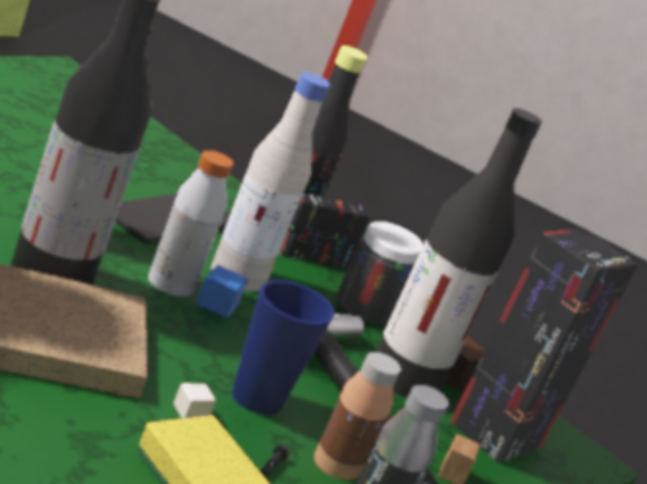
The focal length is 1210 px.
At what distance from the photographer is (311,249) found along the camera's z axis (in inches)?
54.25

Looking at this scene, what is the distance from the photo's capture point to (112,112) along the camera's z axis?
1.057 meters

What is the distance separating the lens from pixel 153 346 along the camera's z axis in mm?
1113

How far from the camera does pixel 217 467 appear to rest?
0.937m

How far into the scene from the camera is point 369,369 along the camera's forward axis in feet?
3.275

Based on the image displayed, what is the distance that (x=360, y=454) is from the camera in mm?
1022

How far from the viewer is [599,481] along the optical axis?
1180 millimetres

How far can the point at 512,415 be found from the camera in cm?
112.7

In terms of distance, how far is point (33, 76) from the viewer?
1.576 m

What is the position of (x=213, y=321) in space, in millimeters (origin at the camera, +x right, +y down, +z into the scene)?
(-105, 77, 1191)

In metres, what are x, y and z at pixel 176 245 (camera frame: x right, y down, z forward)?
(-0.140, 0.004, 1.188)

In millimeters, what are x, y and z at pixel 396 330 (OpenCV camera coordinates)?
(72, 87, 1180)
